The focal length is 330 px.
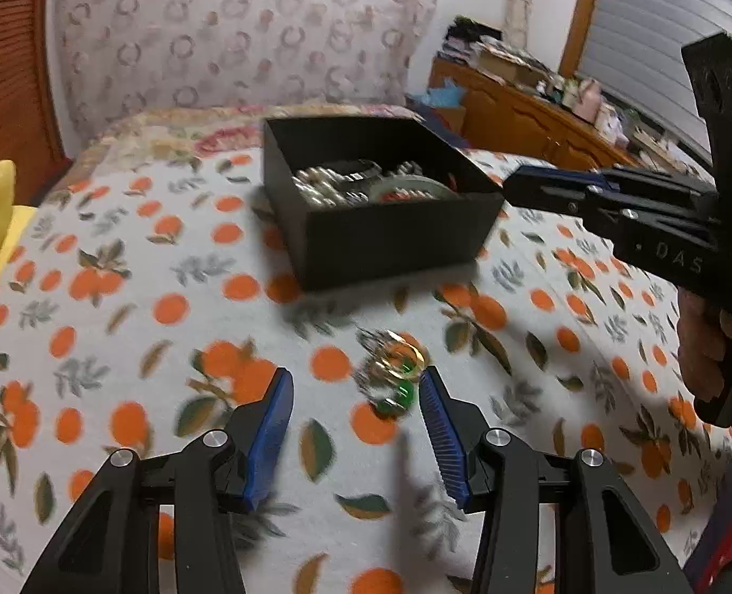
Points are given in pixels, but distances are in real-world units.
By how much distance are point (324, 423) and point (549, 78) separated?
207.7 centimetres

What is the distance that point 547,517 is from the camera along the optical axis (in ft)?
0.37

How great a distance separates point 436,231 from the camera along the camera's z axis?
7.11 inches

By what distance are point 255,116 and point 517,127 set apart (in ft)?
4.09

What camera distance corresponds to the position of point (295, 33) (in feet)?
4.66

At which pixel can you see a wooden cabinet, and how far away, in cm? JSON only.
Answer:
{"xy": [518, 116], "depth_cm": 136.4}

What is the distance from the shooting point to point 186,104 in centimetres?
148.4

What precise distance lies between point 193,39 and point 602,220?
6.733 ft

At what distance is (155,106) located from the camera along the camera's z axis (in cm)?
139.3

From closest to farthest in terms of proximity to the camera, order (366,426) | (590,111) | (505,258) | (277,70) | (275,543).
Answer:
(275,543) < (366,426) < (505,258) < (590,111) < (277,70)

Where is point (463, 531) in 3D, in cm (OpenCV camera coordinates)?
(4.2, 9.9, 10.9)

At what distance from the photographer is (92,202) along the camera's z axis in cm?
20.6

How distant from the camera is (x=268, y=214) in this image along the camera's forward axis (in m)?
0.22

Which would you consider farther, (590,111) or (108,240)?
(590,111)

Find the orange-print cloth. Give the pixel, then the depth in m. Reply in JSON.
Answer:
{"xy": [143, 303], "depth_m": 0.154}

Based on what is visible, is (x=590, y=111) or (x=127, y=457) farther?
(x=590, y=111)

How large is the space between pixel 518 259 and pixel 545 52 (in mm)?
2127

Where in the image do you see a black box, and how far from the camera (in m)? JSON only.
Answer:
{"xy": [379, 228], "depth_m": 0.160}

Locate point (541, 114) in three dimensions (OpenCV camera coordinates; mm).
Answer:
(853, -872, 1245)

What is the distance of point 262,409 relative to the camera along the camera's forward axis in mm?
92
